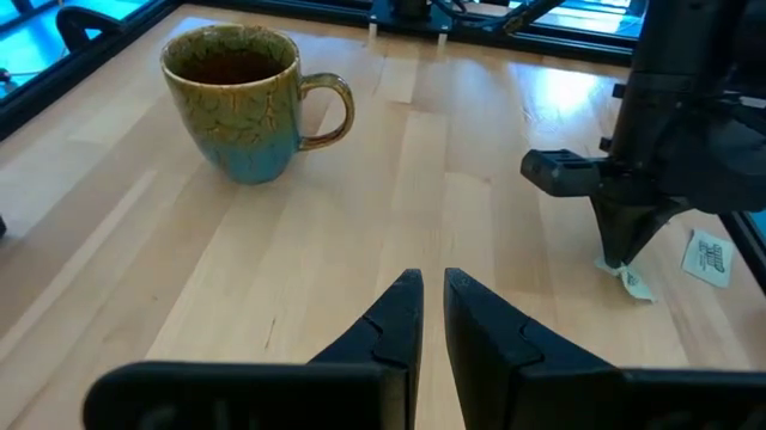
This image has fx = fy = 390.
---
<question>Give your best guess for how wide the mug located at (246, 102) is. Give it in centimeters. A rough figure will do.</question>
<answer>10 centimeters</answer>
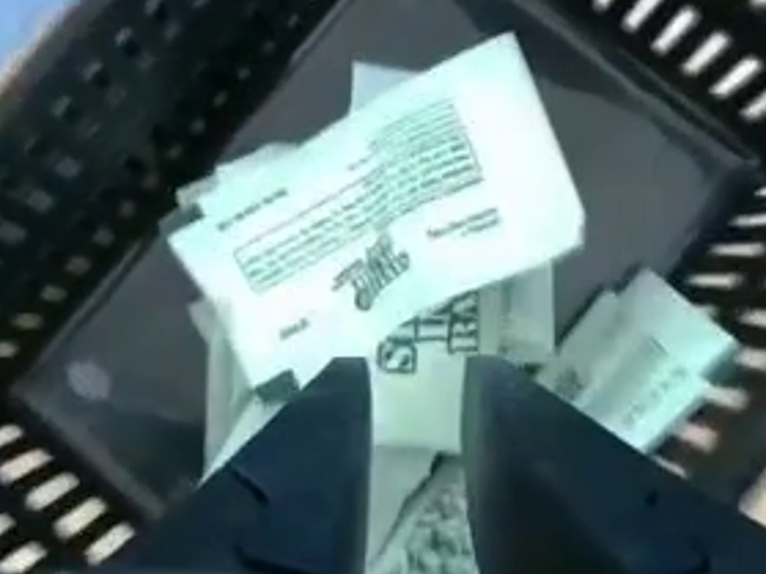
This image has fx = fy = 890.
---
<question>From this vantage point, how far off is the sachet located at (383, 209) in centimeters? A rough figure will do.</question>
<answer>14 centimeters</answer>
